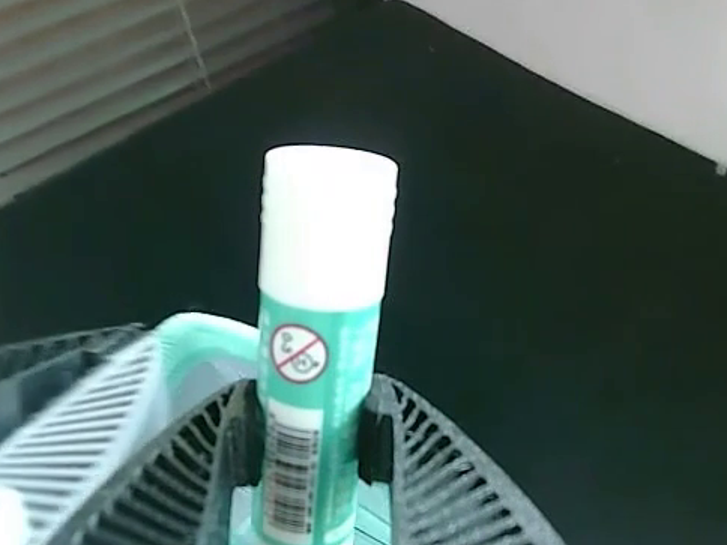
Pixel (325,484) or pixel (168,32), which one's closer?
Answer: Pixel (325,484).
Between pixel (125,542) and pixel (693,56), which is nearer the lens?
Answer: Pixel (125,542).
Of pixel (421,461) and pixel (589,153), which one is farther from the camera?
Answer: Pixel (589,153).
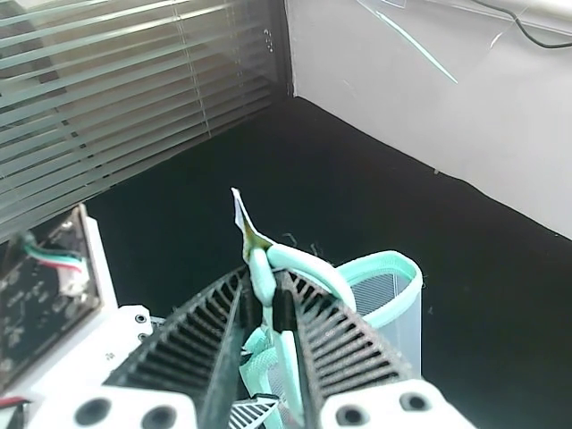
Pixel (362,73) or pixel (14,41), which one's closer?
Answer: Pixel (14,41).
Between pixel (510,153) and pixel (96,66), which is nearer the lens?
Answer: Pixel (510,153).
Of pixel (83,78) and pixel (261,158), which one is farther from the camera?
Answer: Pixel (261,158).
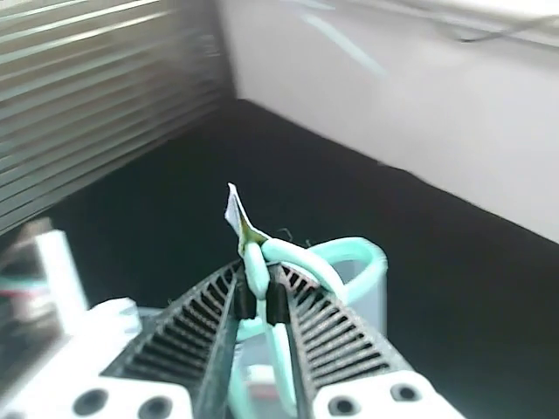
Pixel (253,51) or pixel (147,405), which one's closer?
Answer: Pixel (147,405).
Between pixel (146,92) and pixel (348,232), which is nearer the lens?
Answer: Pixel (348,232).
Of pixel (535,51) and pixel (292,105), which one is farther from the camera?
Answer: Pixel (292,105).
